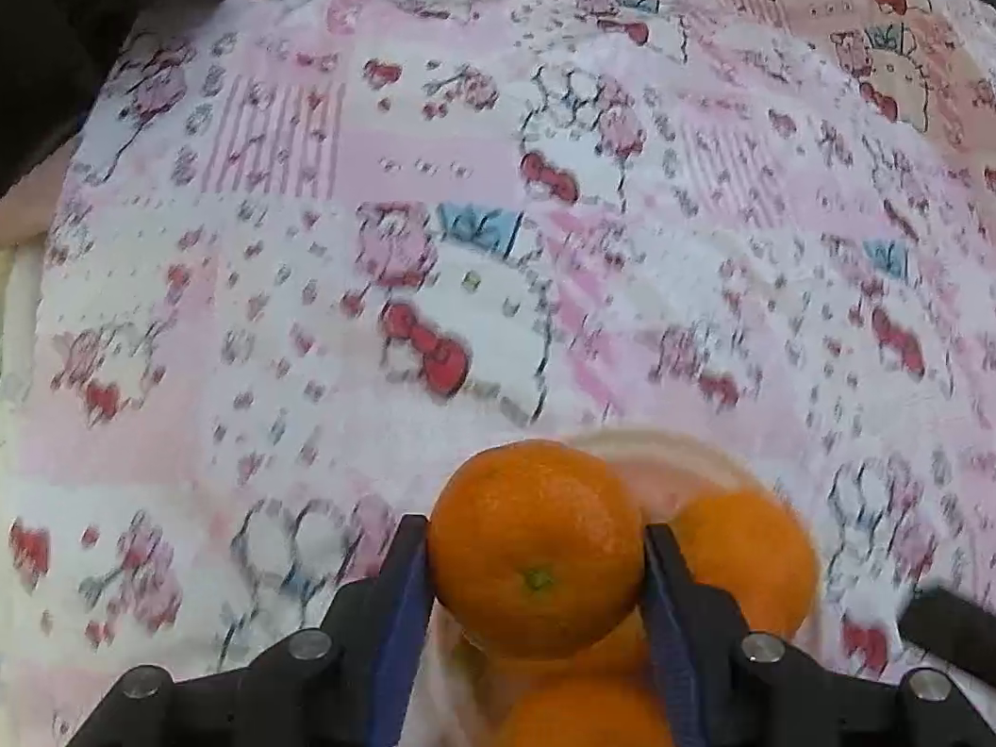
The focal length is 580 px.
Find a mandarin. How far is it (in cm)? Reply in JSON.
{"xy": [538, 552], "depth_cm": 9.8}
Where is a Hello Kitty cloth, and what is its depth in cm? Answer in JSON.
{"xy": [390, 211], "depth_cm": 31.9}
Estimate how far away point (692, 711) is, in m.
0.069
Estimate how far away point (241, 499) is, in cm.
23.3
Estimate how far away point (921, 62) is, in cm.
48.5
